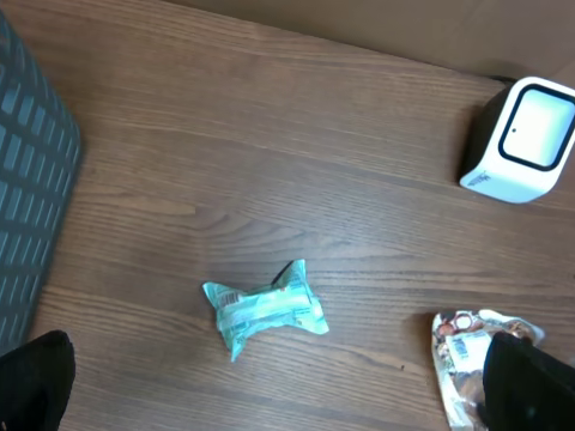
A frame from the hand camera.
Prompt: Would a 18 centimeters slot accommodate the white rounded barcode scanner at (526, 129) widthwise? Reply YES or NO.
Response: YES

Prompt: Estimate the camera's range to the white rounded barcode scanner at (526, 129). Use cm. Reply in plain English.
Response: From where the picture was taken, the white rounded barcode scanner at (526, 129) is about 42.4 centimeters away.

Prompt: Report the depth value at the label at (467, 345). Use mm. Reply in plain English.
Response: Relative to the camera, the label at (467, 345) sits at a depth of 410 millimeters.

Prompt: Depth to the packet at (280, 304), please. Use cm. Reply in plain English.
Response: The packet at (280, 304) is at a depth of 40.6 centimeters.

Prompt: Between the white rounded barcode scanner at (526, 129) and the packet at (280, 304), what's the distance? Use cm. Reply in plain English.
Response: A string stretched from the white rounded barcode scanner at (526, 129) to the packet at (280, 304) would measure 33.0 centimeters.

